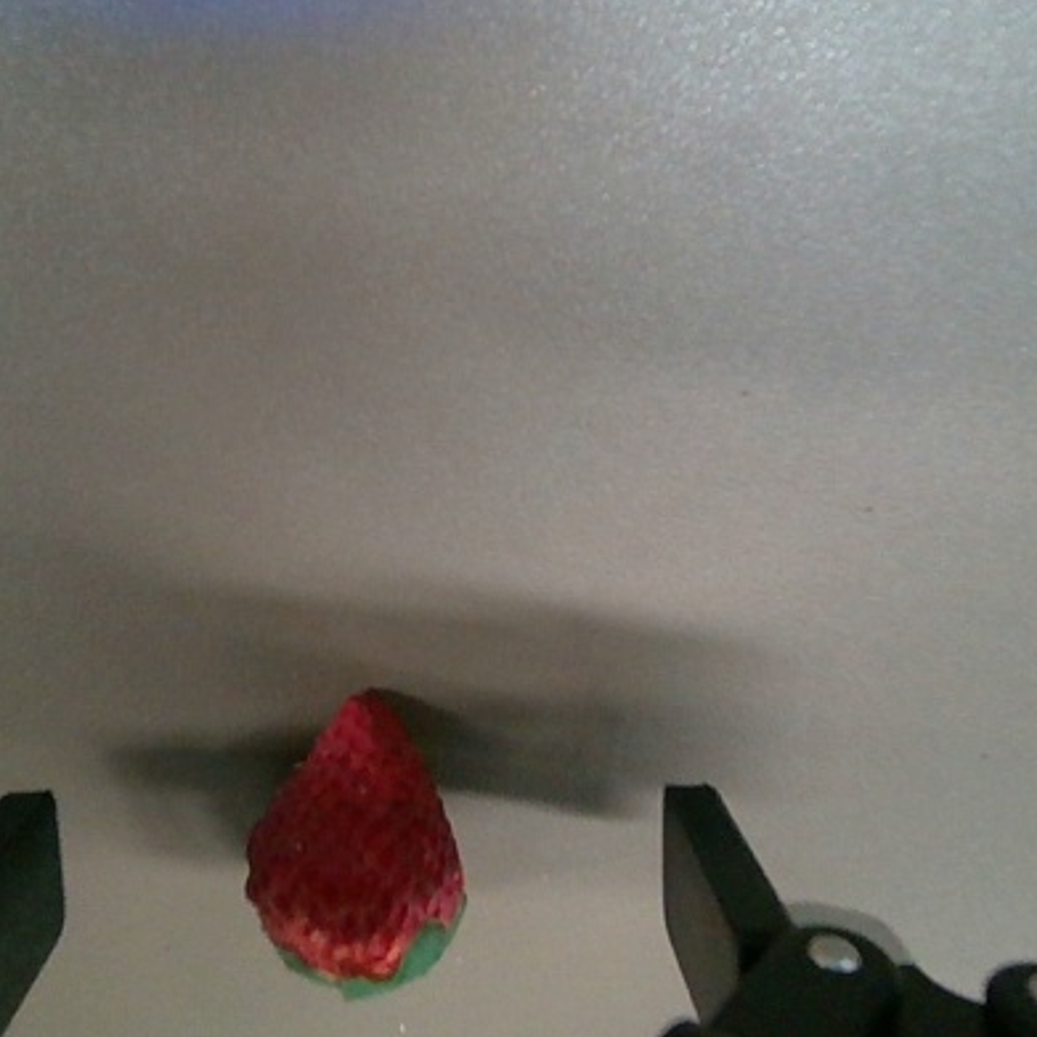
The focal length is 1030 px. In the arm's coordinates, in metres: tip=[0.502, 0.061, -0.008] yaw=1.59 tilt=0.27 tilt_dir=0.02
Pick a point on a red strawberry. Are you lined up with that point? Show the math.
Red strawberry: at (356, 873)
Where the gripper would land: (363, 807)
Gap right in the picture: about 0.001 m
Gap up in the picture: about 0.010 m (as if seen from straight overhead; perspective puts the point's pixel below the landing spot)
Picture right, in the arm's axes = (cos(yaw), sin(yaw)) = (cos(1.59), sin(1.59)) = (-0.019, 1.000)
Picture up, in the arm's axes = (-sin(yaw), cos(yaw)) = (-1.000, -0.019)
Move = gap right * picture right + gap up * picture up = 0.001 * (-0.019, 1.000) + 0.010 * (-1.000, -0.019) = (-0.010, 0.001) m
Target = tip + move = (0.502, 0.061) + (-0.010, 0.001) = (0.492, 0.062) m
Length of the move = sqrt((-0.010)^2 + 0.001^2) = 0.010 m
Lined up (within 0.02 m)? 0.010 < 0.02, so yes
